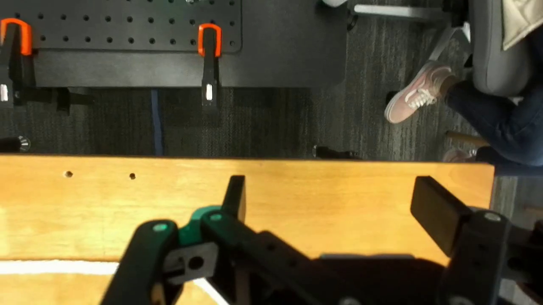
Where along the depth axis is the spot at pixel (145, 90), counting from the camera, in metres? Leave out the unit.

1.122

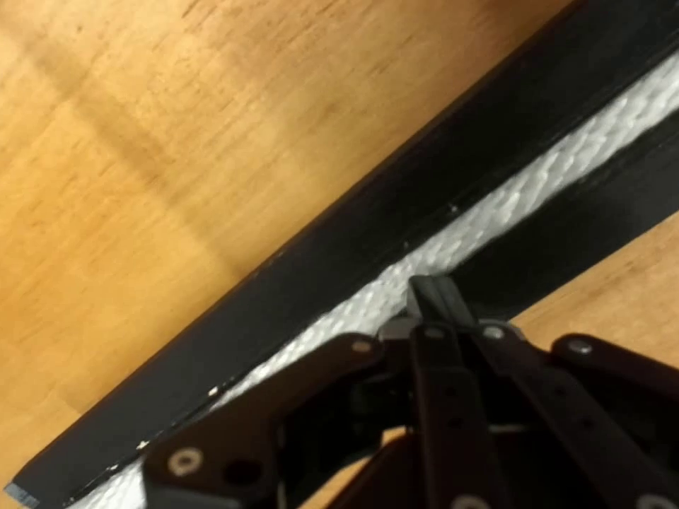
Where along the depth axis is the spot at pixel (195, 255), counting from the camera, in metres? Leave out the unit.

0.240

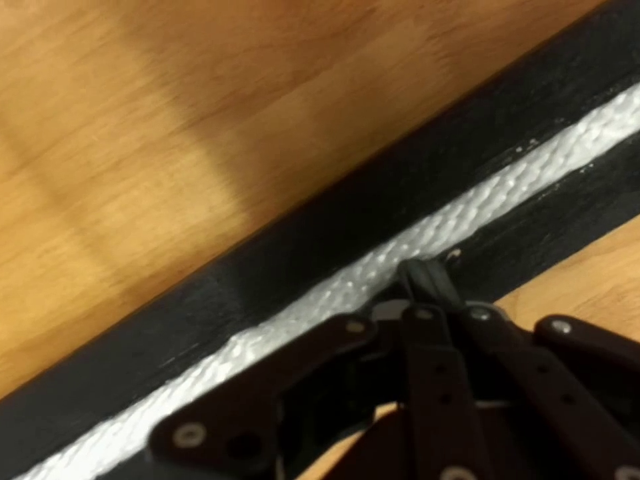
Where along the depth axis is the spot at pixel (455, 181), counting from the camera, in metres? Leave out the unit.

0.163

